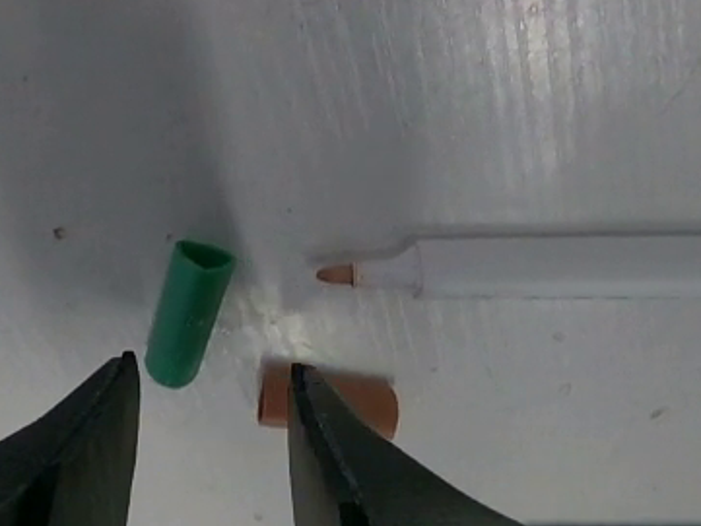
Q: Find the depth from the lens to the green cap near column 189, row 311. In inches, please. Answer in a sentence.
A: Looking through the camera, the green cap near column 189, row 311 is about 6.1 inches away.
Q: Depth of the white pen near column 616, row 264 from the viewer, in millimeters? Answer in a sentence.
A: The white pen near column 616, row 264 sits 169 millimeters from the camera.
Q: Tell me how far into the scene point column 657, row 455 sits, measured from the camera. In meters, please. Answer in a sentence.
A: The estimated depth of point column 657, row 455 from the camera is 0.194 meters.
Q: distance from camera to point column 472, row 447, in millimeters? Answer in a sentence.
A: From the viewpoint of this photo, point column 472, row 447 is 188 millimeters away.
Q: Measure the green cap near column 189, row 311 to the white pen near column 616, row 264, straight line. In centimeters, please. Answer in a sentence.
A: distance from the green cap near column 189, row 311 to the white pen near column 616, row 264 is roughly 9.0 centimeters
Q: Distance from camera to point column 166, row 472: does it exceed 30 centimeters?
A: no
